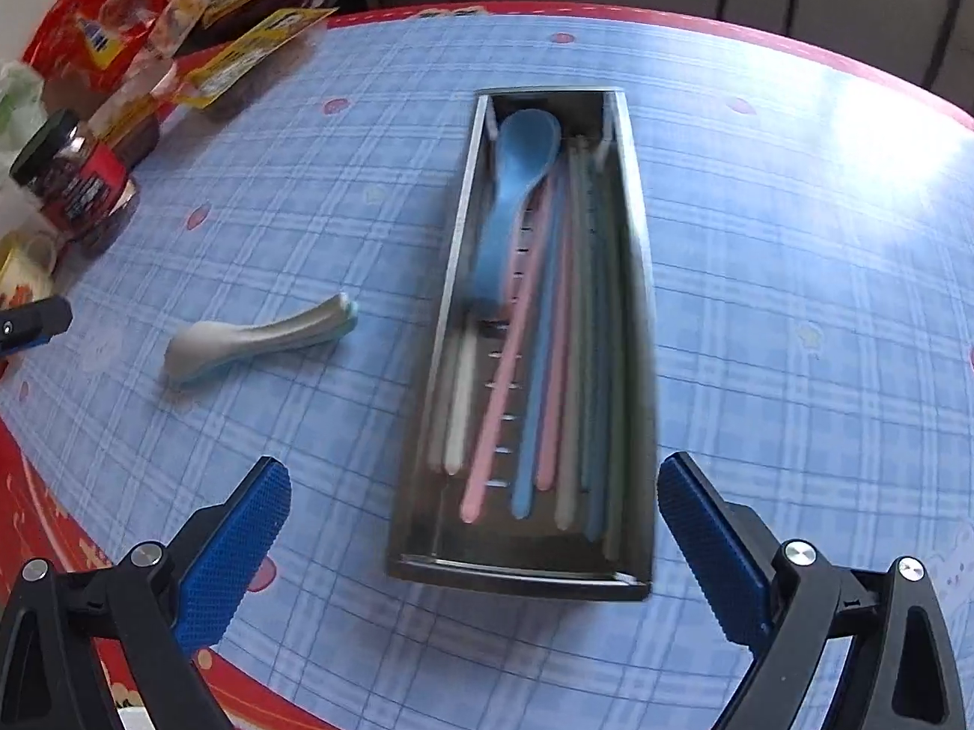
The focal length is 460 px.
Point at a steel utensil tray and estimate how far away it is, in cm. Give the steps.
Pixel: (451, 278)
Edge pixels: (432, 336), (652, 346)
Apparent span = √((652 - 432)² + (346 - 336)²) = 220 px
True span ≈ 9.3 cm
Distance from the camera = focal length × true span / apparent span = 460 × 9.3 / 220 = 19.4 cm
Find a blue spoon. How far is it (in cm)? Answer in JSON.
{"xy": [511, 204], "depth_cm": 24.8}
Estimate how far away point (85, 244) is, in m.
0.349
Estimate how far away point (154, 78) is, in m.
0.520
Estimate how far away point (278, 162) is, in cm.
35.5
